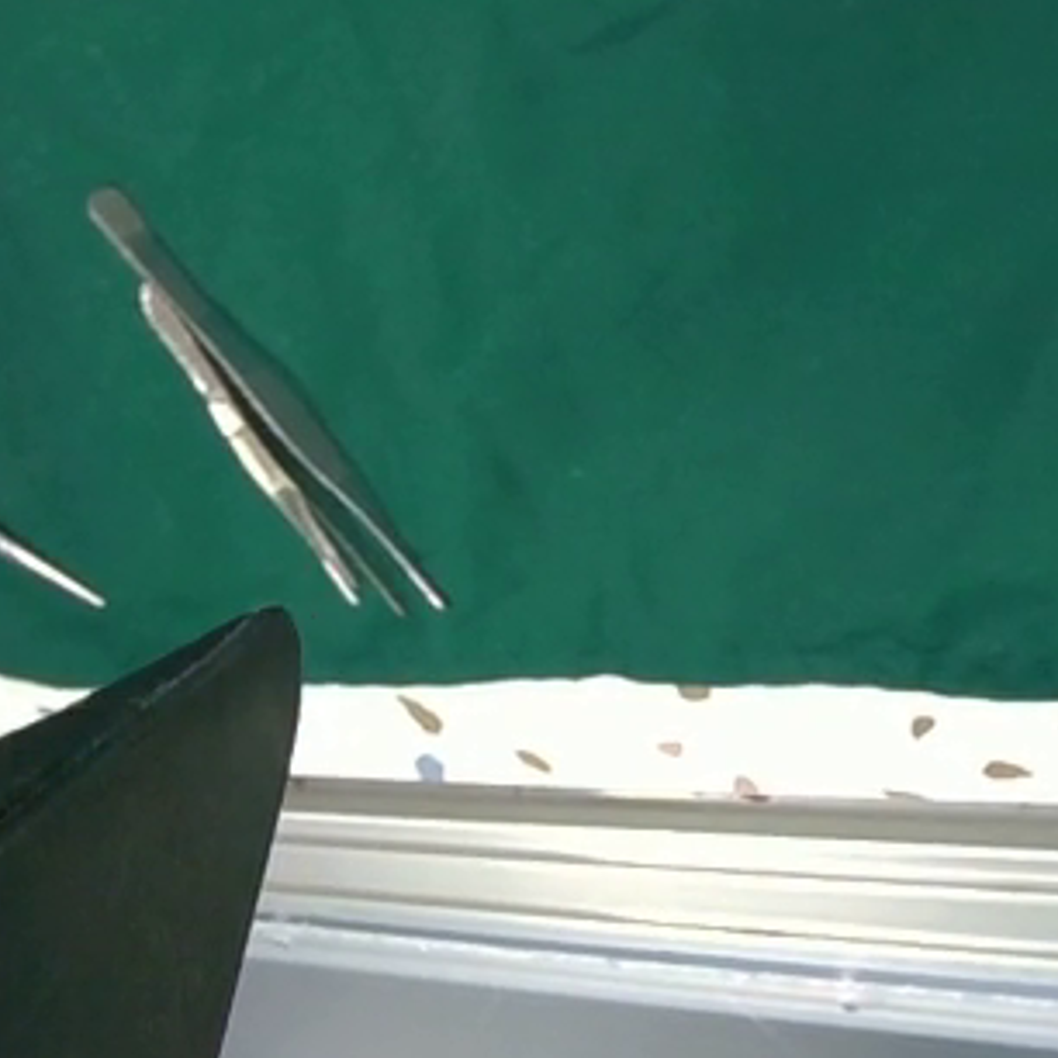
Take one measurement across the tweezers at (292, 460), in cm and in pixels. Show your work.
Actual size ≈ 13.8 cm
Edges: (97, 192), (400, 609)
Size in the image = √((400 − 97)² + (609 − 192)²) = 515 px
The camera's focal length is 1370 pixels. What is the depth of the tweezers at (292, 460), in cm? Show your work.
Distance = focal length × actual size ÷ size in the image = 1370 × 13.8 ÷ 515 = 36.7 cm
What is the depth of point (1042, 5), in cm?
23.8
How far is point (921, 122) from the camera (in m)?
0.26
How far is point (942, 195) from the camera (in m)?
0.27
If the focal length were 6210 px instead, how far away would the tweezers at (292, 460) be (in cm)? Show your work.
Distance = focal length × actual size ÷ size in the image = 6210 × 13.8 ÷ 515 = 166.4 cm
